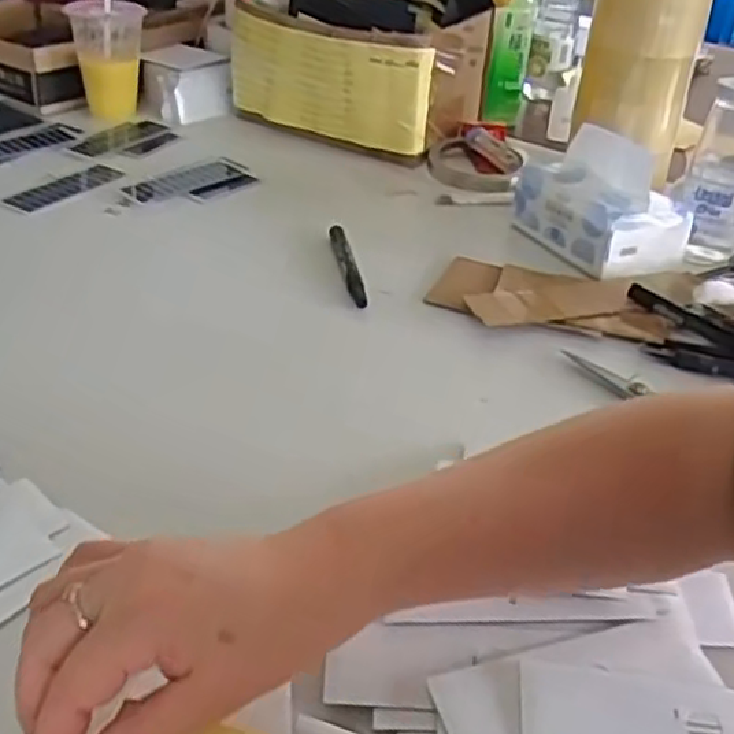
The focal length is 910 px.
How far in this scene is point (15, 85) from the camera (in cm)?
101.8

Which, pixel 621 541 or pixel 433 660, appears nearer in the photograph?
pixel 621 541

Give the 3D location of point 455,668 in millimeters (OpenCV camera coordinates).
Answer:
(42, 141, 433)

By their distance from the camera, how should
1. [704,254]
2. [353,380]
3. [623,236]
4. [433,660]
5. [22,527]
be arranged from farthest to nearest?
[704,254] → [623,236] → [353,380] → [22,527] → [433,660]

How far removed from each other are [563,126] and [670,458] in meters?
0.77

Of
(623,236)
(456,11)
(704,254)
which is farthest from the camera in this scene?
(456,11)

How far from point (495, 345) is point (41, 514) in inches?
13.75

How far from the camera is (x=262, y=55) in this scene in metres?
0.99

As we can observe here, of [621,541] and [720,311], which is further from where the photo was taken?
[720,311]

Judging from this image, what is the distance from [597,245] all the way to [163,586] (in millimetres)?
559

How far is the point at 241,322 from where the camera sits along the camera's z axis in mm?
715

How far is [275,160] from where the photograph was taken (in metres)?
0.96

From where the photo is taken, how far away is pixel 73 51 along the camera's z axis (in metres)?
0.99

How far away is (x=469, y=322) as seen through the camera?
27.97 inches

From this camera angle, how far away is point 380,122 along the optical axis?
0.96m

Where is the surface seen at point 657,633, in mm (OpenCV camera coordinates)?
(144, 131, 454)

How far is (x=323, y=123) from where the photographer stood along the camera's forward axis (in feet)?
3.27

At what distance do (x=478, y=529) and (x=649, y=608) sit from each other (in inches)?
5.78

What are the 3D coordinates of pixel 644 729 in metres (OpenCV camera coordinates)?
(0.124, 0.161, 0.412)

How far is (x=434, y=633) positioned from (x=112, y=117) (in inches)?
30.79

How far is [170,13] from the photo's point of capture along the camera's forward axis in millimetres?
1125

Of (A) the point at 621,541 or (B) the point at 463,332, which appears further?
(B) the point at 463,332
